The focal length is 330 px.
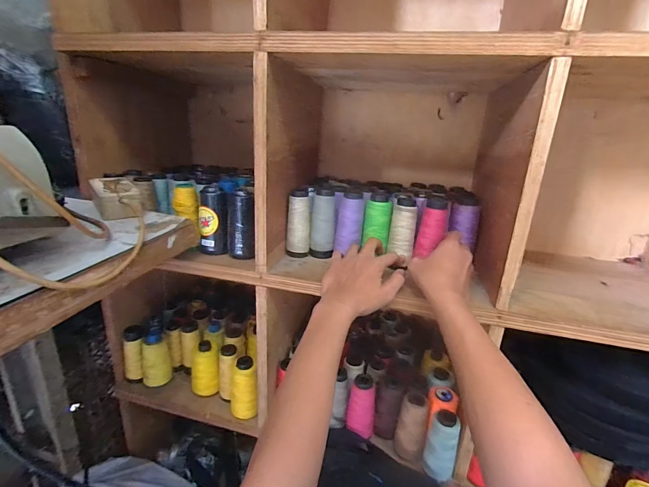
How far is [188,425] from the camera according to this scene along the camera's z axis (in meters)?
0.841

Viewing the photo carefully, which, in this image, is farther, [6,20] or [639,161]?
[639,161]

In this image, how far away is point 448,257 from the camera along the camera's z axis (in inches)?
17.29

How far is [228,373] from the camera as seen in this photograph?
2.080 feet

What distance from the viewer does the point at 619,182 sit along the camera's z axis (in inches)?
25.13

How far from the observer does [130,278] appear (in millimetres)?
414

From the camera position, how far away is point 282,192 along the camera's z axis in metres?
0.531

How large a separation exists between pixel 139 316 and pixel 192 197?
355mm

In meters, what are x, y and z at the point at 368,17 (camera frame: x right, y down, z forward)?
(0.086, -0.443, 0.649)

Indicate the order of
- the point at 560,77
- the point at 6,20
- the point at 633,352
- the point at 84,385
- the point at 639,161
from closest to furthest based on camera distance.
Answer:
the point at 560,77 < the point at 633,352 < the point at 6,20 < the point at 639,161 < the point at 84,385

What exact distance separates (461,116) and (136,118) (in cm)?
64.7

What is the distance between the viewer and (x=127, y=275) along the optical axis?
1.331 ft

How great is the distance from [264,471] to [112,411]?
0.775 m

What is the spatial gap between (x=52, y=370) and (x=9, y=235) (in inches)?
15.95

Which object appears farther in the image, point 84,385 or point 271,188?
point 84,385

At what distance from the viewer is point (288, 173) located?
21.67 inches

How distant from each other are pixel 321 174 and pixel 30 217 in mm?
540

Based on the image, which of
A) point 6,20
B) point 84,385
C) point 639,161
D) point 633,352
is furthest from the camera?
point 84,385

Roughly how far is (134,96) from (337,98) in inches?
15.79

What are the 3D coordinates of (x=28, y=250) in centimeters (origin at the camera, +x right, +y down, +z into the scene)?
(-30.5, 0.8, 34.1)

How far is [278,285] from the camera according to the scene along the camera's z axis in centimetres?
51.1

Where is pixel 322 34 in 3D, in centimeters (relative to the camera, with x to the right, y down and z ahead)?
(-0.2, -25.1, 39.8)

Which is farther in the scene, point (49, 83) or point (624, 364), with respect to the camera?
point (49, 83)
